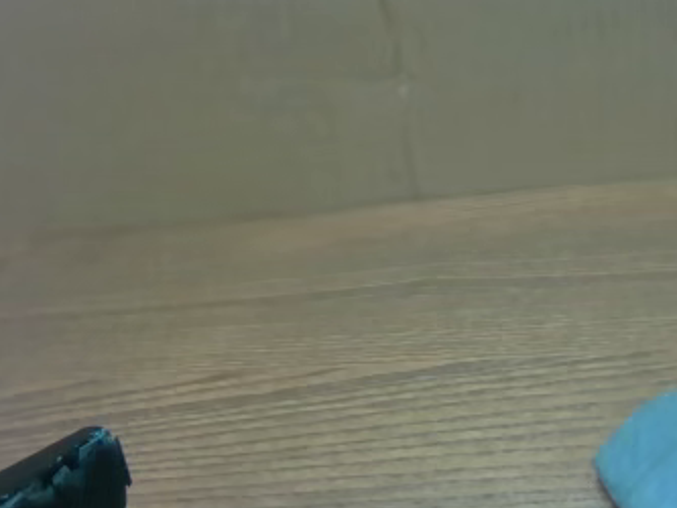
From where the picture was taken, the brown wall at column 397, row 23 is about 0.556 m away.
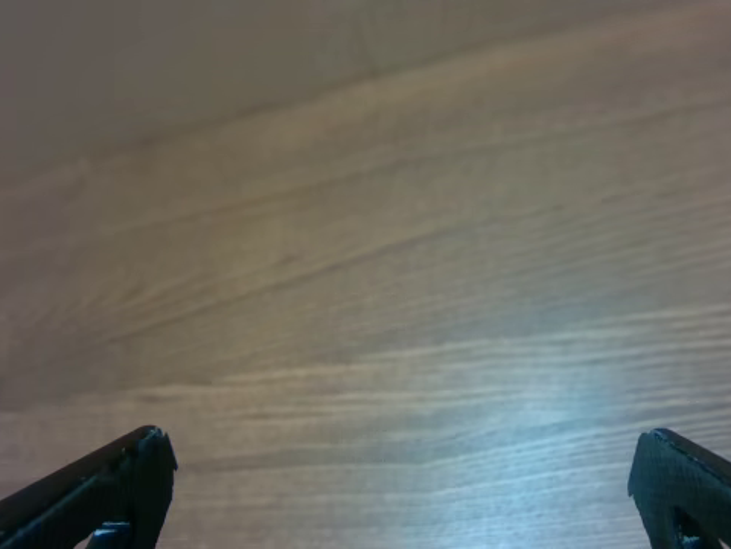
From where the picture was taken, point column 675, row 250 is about 0.377 m away.
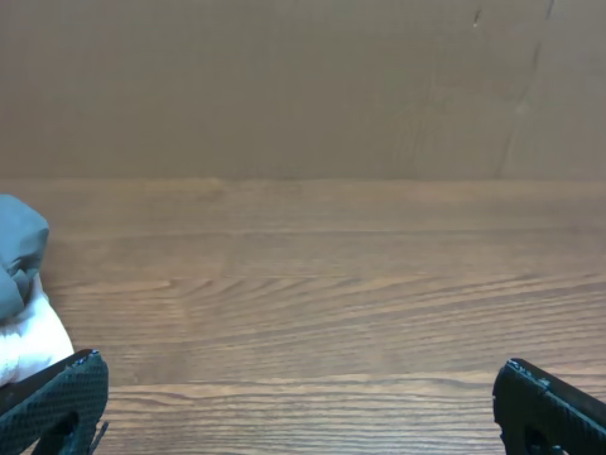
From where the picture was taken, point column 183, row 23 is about 0.497 m away.
